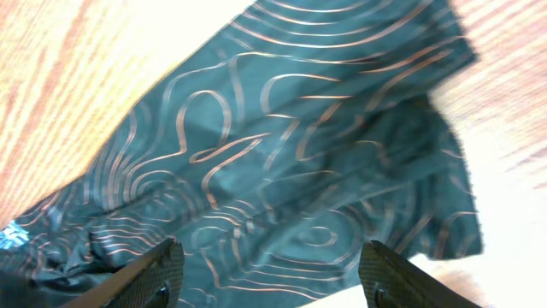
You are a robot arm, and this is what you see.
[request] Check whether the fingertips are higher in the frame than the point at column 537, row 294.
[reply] Yes
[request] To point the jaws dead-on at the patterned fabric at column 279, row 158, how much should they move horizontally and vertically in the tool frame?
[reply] 0.6 centimeters right, 2.3 centimeters down
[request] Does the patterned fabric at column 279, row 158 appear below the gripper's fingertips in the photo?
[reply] No
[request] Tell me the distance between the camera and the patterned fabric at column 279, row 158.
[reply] Around 21.7 centimeters
